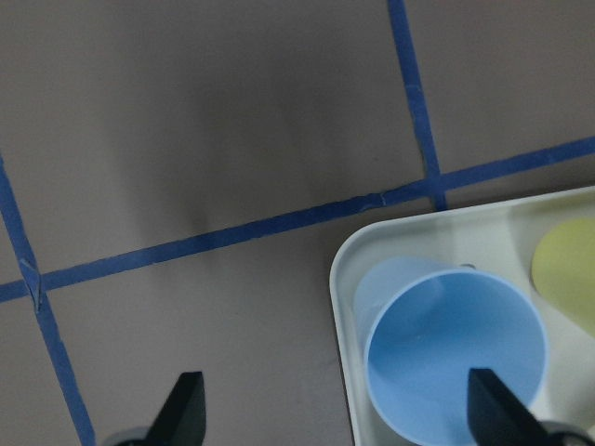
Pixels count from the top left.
The IKEA cup seen at (453, 360): left or right of the hand?
a: right
b: left
Answer: a
How far apart sideways are the gripper tips and the cream tray seen at (342, 307), and in what direction (metres)?
Answer: 0.012 m right
I'd like the distance from the camera to the IKEA cup seen at (453, 360).
a: 0.242 m
b: 0.171 m
c: 0.121 m
d: 0.343 m
Answer: a
